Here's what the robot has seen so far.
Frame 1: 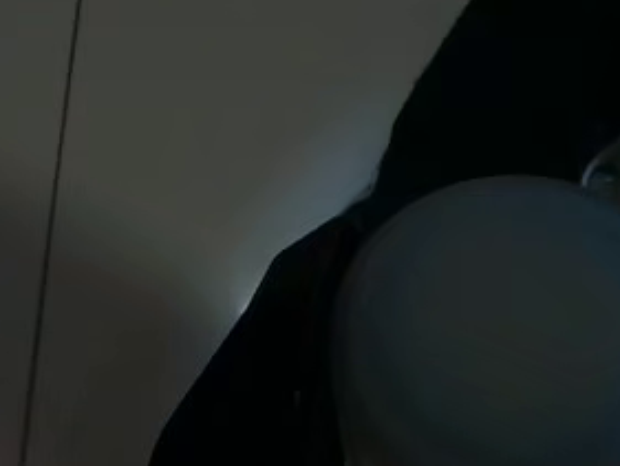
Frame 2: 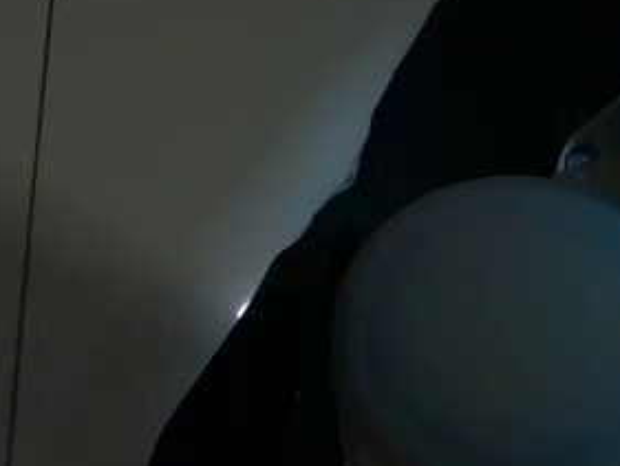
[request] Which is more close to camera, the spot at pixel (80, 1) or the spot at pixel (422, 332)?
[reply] The spot at pixel (422, 332)
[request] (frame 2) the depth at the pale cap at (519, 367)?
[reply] Around 77 mm
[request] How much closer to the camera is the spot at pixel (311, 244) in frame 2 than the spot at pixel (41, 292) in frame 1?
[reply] 653 mm
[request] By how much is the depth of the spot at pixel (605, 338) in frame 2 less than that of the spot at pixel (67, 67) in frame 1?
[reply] 593 mm
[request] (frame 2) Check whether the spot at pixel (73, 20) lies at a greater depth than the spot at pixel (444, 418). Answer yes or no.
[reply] Yes
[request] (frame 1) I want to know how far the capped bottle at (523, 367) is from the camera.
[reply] Around 81 mm
